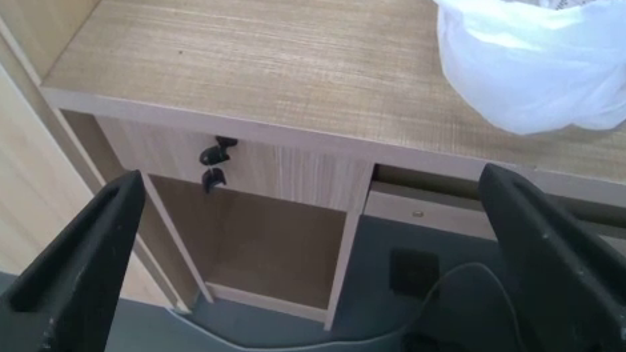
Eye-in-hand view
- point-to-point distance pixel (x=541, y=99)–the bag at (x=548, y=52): 3.5 centimetres
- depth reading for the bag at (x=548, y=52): 27.2 centimetres
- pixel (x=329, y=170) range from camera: 39.4 centimetres
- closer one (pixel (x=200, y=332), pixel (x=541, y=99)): pixel (x=541, y=99)
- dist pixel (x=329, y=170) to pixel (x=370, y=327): 57.6 centimetres
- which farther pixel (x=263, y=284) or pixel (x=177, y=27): pixel (x=263, y=284)
